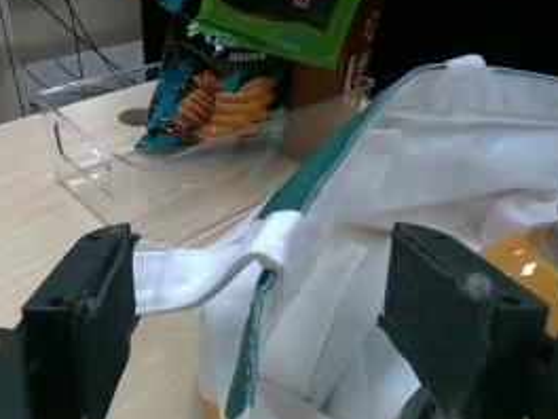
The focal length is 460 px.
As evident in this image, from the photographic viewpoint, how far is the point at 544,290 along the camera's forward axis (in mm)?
133

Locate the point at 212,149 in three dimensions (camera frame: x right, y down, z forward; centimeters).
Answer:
(-4.6, -4.1, 30.8)

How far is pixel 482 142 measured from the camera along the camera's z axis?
11.49 inches

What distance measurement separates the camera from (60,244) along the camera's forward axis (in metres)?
0.317

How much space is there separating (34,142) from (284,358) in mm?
345

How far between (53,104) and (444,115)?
11.19 inches

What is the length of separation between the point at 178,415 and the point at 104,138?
328 mm

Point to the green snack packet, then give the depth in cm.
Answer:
(284,5), 31.7 cm

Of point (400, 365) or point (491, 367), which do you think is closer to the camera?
point (491, 367)

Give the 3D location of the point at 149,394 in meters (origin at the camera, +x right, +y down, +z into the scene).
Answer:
(-0.068, 0.097, 0.230)

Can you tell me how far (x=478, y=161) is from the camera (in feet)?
0.968

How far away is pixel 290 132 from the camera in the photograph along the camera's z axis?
0.370 metres

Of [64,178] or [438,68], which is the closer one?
[438,68]

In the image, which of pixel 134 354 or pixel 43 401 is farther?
pixel 134 354

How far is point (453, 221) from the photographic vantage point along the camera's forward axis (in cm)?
32.1

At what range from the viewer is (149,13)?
141.3cm

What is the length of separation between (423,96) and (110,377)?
0.220 meters

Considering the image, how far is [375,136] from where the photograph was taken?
0.861 ft
